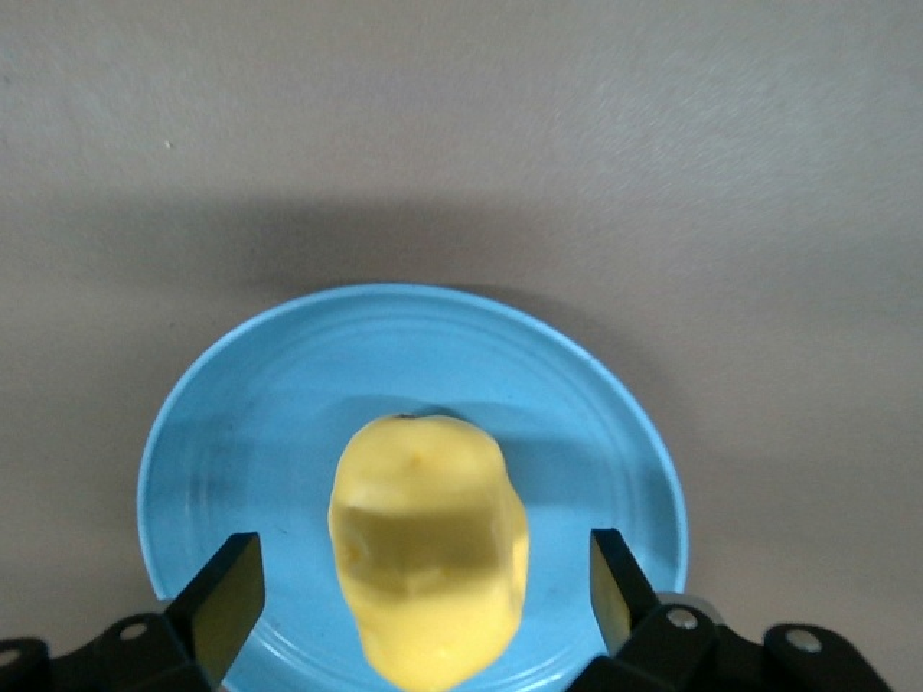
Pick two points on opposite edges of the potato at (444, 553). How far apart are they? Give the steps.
True size ≈ 6.3 cm
Opposite edges: (334, 556), (527, 551)
Size in pixels = √((527 - 334)² + (556 - 551)²) = 193 px
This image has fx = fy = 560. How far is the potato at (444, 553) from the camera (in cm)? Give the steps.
Distance from the camera = focal length × true size / size in pixels = 560 × 6.3 / 193 = 18.3 cm
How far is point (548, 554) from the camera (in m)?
0.214
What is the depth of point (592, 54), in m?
0.175
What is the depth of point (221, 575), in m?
0.128
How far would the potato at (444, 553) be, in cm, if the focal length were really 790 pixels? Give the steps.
Distance from the camera = focal length × true size / size in pixels = 790 × 6.3 / 193 = 25.8 cm
